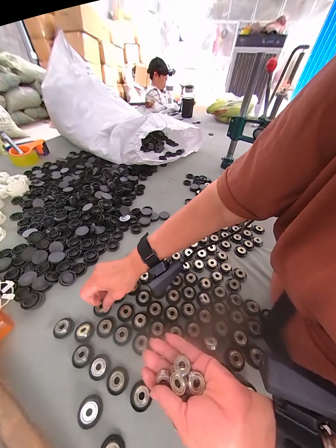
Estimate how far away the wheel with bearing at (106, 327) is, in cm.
30.1
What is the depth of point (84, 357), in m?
0.264
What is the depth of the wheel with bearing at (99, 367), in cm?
26.2
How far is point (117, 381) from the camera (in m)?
0.245
